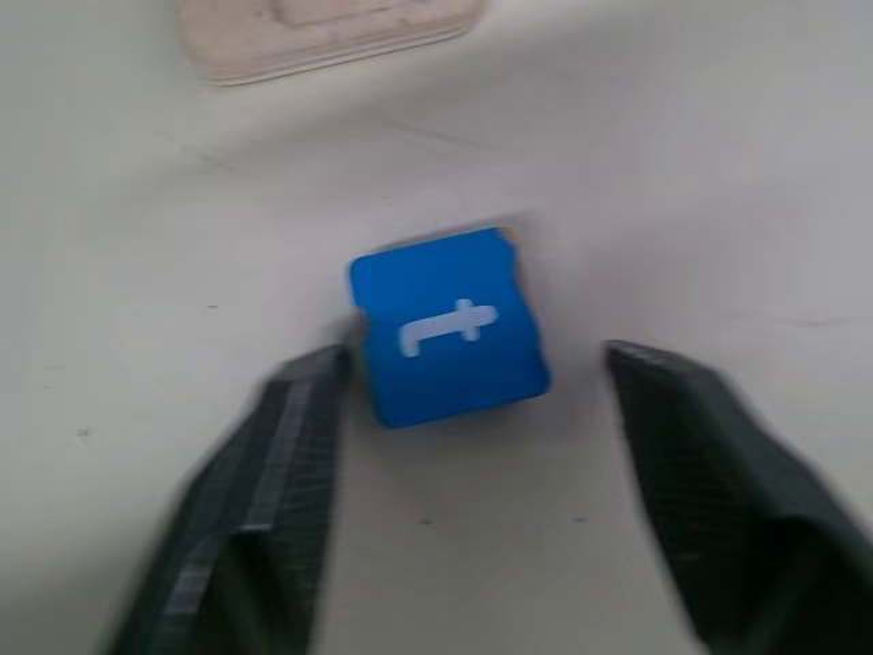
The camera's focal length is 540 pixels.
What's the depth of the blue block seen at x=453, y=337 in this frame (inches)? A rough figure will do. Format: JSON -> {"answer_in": 4}
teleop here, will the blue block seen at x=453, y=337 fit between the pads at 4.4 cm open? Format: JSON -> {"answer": true}
